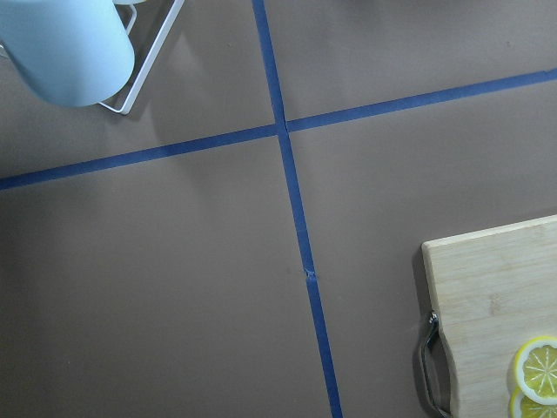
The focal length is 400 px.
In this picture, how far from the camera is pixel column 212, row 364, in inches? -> approx. 14.7 in
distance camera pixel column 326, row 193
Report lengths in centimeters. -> approx. 36.1 cm
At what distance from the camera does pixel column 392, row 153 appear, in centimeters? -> approx. 35.8 cm
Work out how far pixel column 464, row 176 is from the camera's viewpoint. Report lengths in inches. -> approx. 14.1 in
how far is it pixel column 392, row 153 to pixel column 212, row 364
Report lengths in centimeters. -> approx. 25.2 cm
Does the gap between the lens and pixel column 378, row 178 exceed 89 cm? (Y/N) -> N
